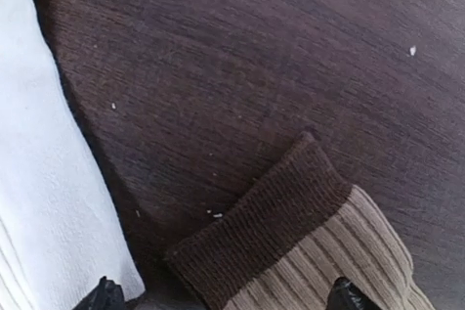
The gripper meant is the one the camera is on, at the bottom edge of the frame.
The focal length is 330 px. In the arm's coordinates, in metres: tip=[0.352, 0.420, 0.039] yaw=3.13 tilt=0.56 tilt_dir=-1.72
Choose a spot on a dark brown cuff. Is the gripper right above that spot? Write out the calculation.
Dark brown cuff: pixel (303, 191)
Going straight down, the gripper lands at: (219, 276)
Offset right in the picture: about 0.032 m
Offset up in the picture: about 0.031 m
Picture right, in the arm's axes = (cos(yaw), sin(yaw)) = (cos(3.13), sin(3.13)) = (-1.000, 0.012)
Picture up, in the arm's axes = (-sin(yaw), cos(yaw)) = (-0.012, -1.000)
Move = offset right * picture right + offset up * picture up = 0.032 * (-1.000, 0.012) + 0.031 * (-0.012, -1.000) = (-0.032, -0.031) m
New position = tip + move = (0.352, 0.420) + (-0.032, -0.031) = (0.320, 0.389) m
Distance to move = sqrt((-0.032)^2 + (-0.031)^2) = 0.045 m
Lined up (within 0.02 m)? 0.045 >= 0.02, so no
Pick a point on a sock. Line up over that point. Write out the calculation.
Sock: pixel (264, 267)
Going straight down, the gripper lands at: (219, 276)
Offset right in the picture: about 0.017 m
Offset up in the picture: about 0.002 m
Picture right, in the arm's axes = (cos(yaw), sin(yaw)) = (cos(3.13), sin(3.13)) = (-1.000, 0.012)
Picture up, in the arm's axes = (-sin(yaw), cos(yaw)) = (-0.012, -1.000)
Move = offset right * picture right + offset up * picture up = 0.017 * (-1.000, 0.012) + 0.002 * (-0.012, -1.000) = (-0.017, -0.002) m
New position = tip + move = (0.352, 0.420) + (-0.017, -0.002) = (0.335, 0.418) m
Distance to move = sqrt((-0.017)^2 + (-0.002)^2) = 0.017 m
Already lined up (within 0.02 m)? 0.017 < 0.02, so yes
